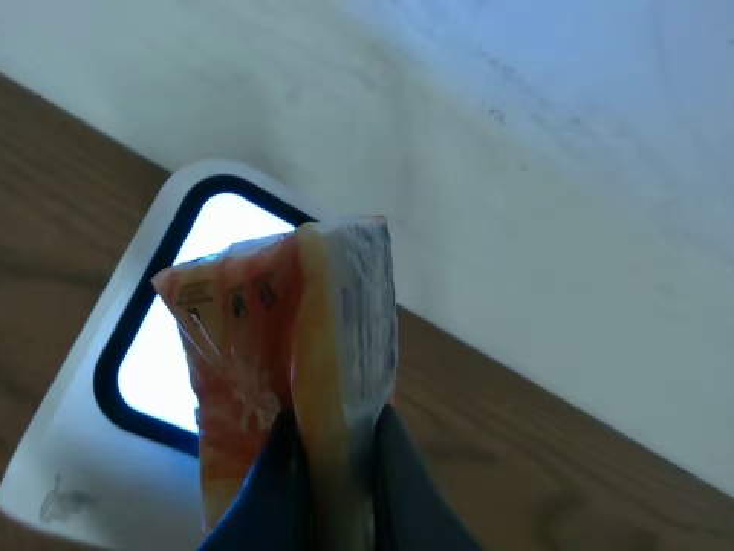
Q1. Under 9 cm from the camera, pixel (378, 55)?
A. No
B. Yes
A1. A. No

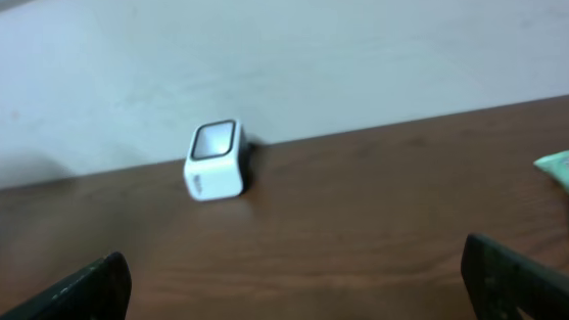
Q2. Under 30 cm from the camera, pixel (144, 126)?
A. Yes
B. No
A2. B. No

